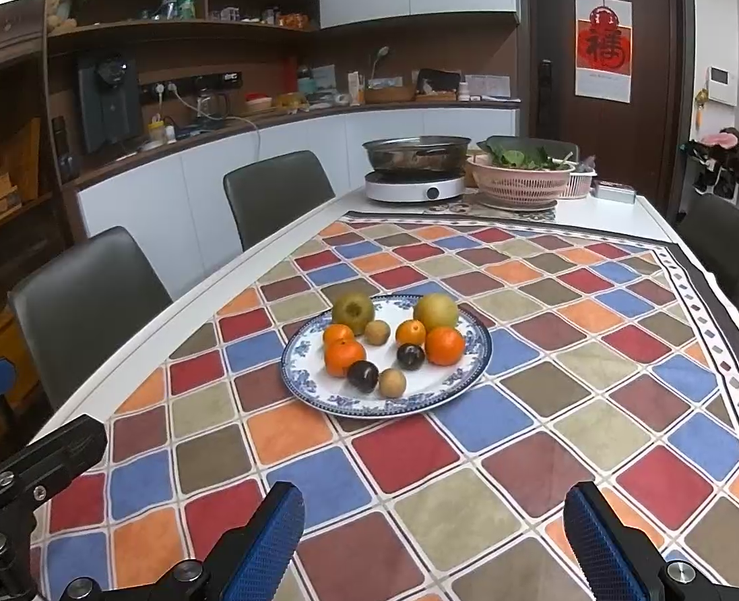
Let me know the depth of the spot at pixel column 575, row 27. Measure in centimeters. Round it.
182 centimeters

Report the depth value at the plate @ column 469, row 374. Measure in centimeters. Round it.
37 centimeters

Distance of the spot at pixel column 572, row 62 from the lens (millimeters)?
1922 millimeters

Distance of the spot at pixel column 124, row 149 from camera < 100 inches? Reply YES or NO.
YES

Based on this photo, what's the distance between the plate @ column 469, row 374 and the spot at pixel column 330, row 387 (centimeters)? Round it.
13 centimeters

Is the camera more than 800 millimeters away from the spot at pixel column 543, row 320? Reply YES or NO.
NO

